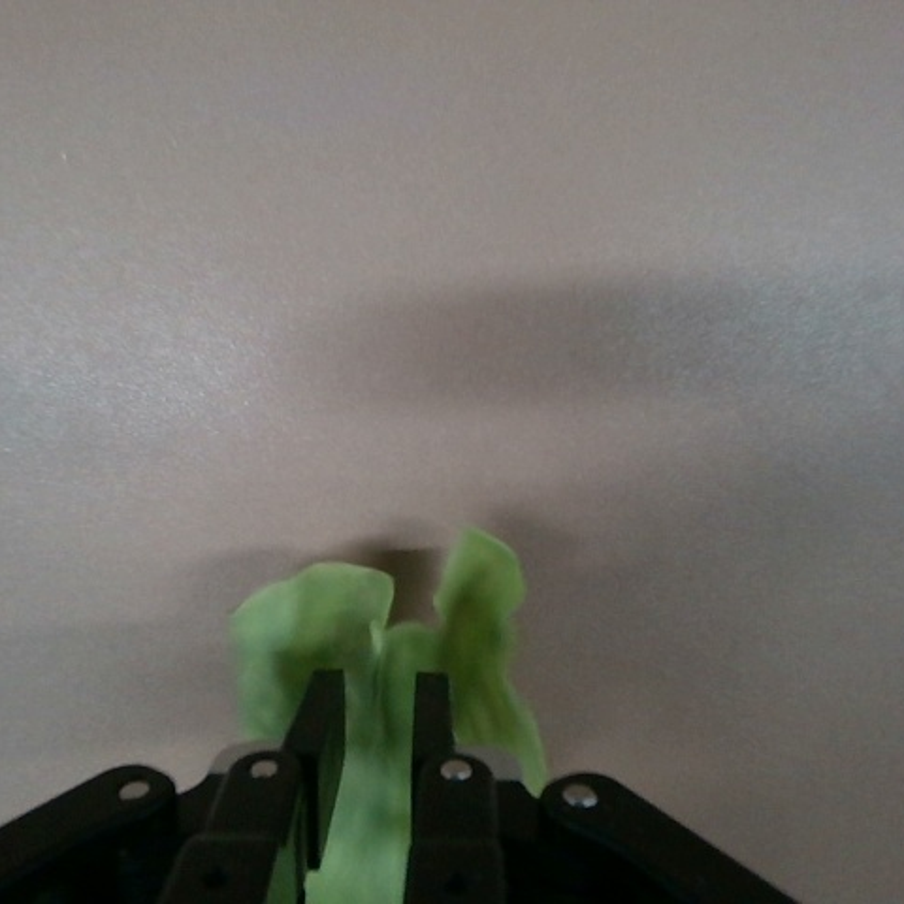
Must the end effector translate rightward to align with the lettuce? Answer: No
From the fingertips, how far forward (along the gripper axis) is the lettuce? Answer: 0.008 meters
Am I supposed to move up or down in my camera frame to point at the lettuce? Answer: Up
